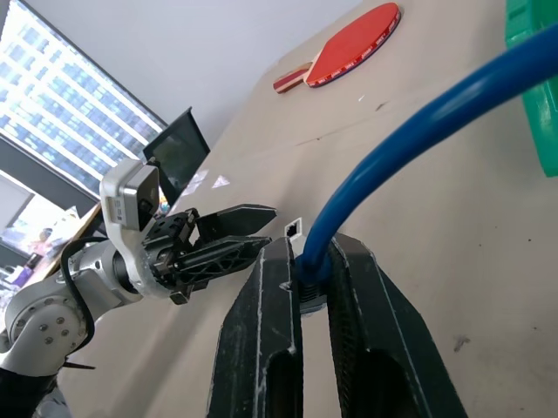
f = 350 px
| less depth (point <470, 374> vs point <121, 172>) | point <470, 374> |
| depth order point <234, 229> vs point <536, 36> - farther | point <234, 229> |
| point <527, 318> camera range (cm) | 13.7 |
| dist point <512, 77> to point <536, 36> (cm) | 0.6 |
| distance from camera to point <512, 77> (cm) | 4.9 |
| point <44, 284> camera range (cm) | 28.6 |
